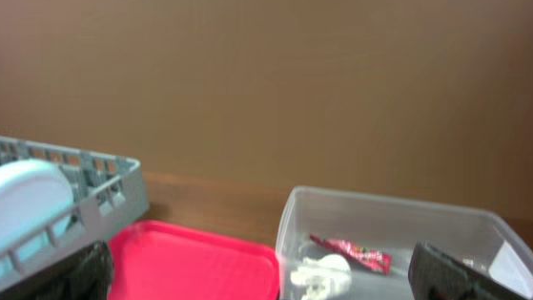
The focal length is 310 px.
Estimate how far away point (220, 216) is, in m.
0.626
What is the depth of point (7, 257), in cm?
38.8
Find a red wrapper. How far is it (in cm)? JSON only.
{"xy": [375, 259], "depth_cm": 48.5}
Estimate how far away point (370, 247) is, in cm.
52.4
